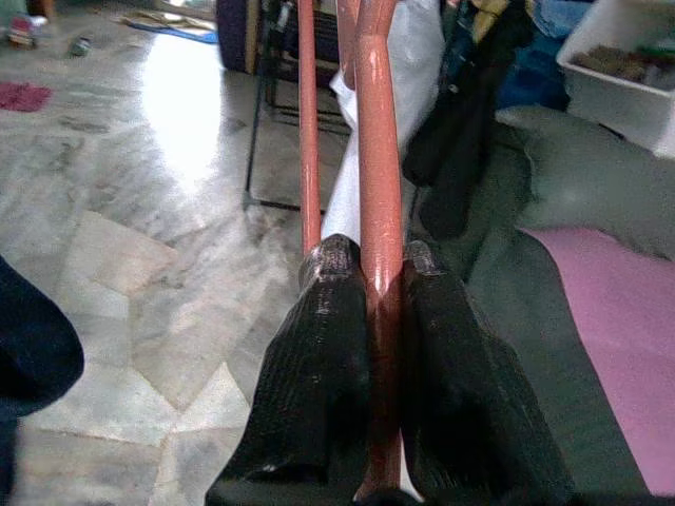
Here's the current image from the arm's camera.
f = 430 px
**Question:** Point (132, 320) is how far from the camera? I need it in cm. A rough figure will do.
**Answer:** 100 cm

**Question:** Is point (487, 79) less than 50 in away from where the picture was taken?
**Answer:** Yep

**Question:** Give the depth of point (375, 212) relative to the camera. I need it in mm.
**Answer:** 88 mm

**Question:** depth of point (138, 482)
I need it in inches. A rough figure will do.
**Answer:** 30 in

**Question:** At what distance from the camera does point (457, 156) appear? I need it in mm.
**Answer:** 836 mm

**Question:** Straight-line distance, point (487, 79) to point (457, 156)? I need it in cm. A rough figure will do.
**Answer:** 15 cm

